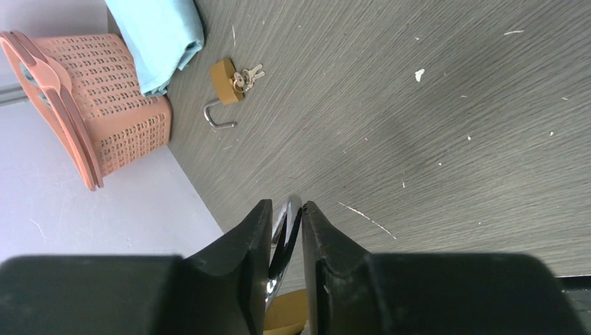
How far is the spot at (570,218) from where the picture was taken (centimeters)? 20.9 centimeters from the camera.
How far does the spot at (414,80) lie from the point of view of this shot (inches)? Close to 9.6 inches.
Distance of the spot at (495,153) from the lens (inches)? Roughly 8.9 inches from the viewpoint.
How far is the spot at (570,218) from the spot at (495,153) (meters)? The distance is about 0.065 meters.
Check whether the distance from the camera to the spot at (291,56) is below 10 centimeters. no
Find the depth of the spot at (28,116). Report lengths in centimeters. The spot at (28,116) sits about 67.3 centimeters away.
